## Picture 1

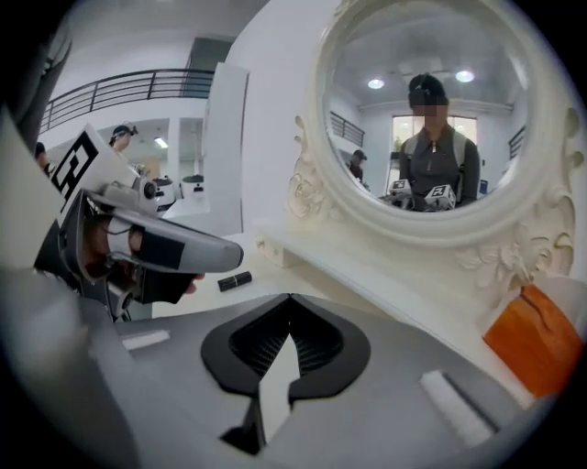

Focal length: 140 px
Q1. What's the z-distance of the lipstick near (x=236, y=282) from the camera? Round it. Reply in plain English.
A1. Seen from the camera, the lipstick near (x=236, y=282) lies at a depth of 27 cm.

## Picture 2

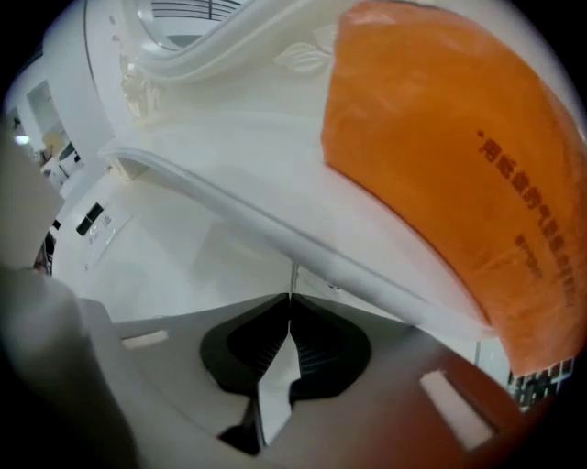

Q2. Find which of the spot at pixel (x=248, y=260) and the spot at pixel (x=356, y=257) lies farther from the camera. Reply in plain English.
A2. Of the spot at pixel (x=248, y=260) and the spot at pixel (x=356, y=257), the one farther from the camera is the spot at pixel (x=248, y=260).

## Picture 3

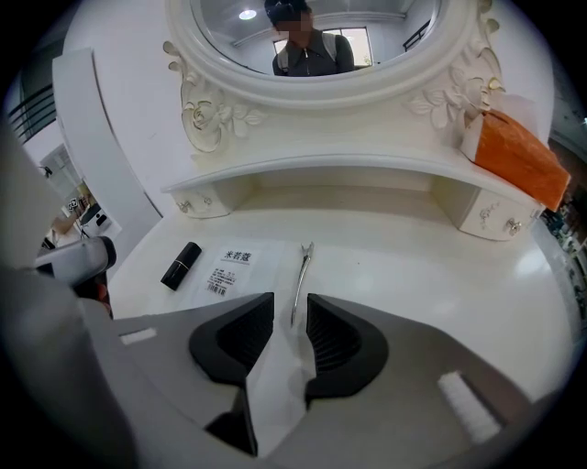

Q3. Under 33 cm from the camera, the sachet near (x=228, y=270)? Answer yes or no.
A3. yes

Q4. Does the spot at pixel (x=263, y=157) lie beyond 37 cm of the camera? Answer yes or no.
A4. no

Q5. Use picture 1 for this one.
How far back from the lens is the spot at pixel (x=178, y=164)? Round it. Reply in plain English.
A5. In camera coordinates, the spot at pixel (x=178, y=164) has a depth of 220 cm.

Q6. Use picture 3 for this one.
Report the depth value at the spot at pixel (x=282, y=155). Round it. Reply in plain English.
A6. The camera sees the spot at pixel (x=282, y=155) at a depth of 15 cm.

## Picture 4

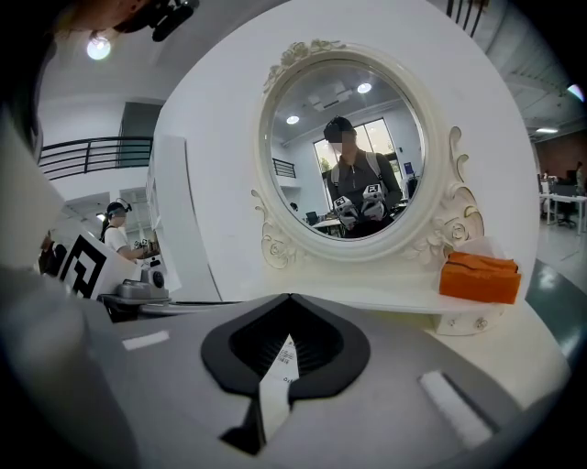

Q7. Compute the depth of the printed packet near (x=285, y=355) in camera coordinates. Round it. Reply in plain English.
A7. The camera is separated from the printed packet near (x=285, y=355) by 25 cm.

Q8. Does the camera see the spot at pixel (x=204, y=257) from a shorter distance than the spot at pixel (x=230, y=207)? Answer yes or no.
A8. no

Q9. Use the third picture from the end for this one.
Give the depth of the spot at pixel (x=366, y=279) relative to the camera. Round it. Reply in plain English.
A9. From the lens, the spot at pixel (x=366, y=279) is about 4 cm away.

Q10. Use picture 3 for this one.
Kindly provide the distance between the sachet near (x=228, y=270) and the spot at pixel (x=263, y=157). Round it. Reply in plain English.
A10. The vector from the sachet near (x=228, y=270) to the spot at pixel (x=263, y=157) has a length of 15 cm.

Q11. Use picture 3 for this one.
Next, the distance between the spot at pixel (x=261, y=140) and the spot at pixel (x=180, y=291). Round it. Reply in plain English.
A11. The distance separating the spot at pixel (x=261, y=140) and the spot at pixel (x=180, y=291) is roughly 29 cm.

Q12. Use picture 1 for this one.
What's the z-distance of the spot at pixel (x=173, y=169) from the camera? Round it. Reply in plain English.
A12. The photo places the spot at pixel (x=173, y=169) at a depth of 218 cm.

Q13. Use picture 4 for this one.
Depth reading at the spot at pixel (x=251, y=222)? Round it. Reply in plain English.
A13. The distance from the camera to the spot at pixel (x=251, y=222) comes out to 57 cm.

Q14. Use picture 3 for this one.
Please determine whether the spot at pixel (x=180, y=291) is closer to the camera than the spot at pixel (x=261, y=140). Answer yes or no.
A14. yes

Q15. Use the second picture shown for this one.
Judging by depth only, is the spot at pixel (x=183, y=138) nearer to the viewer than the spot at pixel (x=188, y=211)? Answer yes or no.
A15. yes

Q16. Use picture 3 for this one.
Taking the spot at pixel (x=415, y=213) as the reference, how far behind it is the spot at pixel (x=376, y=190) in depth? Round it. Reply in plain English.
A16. The spot at pixel (x=376, y=190) is farther from the camera than the spot at pixel (x=415, y=213) by 6 cm.

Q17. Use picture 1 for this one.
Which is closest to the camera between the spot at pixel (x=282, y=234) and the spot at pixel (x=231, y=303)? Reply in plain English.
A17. Comparing how far the spot at pixel (x=282, y=234) and the spot at pixel (x=231, y=303) are from the camera, the nearer is the spot at pixel (x=231, y=303).

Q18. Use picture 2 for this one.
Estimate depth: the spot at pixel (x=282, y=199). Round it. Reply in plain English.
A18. From where the picture was taken, the spot at pixel (x=282, y=199) is about 5 cm away.

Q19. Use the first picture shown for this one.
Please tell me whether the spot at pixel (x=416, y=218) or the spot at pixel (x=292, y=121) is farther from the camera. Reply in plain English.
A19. Of the two, the spot at pixel (x=416, y=218) and the spot at pixel (x=292, y=121), the farther is the spot at pixel (x=292, y=121).

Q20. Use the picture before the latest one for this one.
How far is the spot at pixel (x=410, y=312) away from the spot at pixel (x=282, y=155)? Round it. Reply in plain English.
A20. The spot at pixel (x=410, y=312) and the spot at pixel (x=282, y=155) sit about 21 cm from each other.

